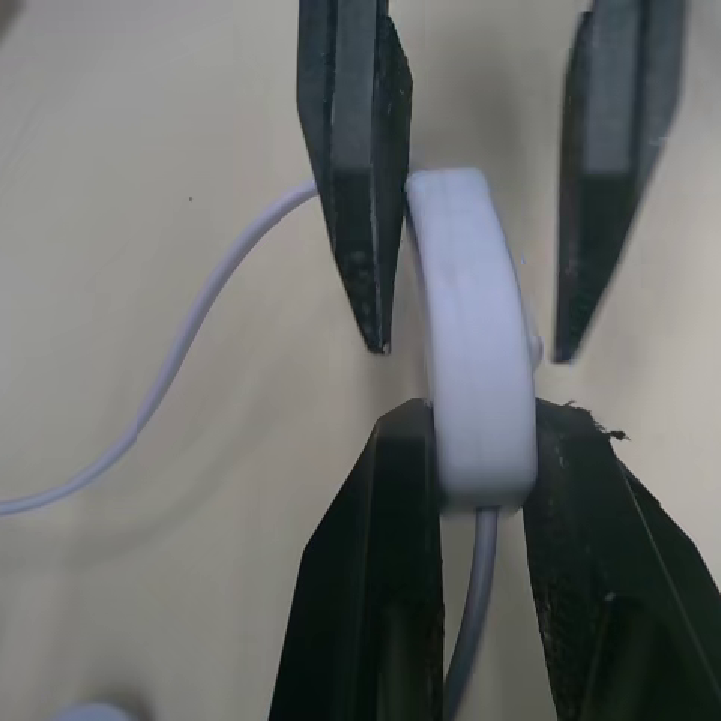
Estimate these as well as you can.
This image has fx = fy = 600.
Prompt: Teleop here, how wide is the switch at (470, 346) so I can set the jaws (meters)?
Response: 0.013

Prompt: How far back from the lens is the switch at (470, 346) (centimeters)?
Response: 7.7

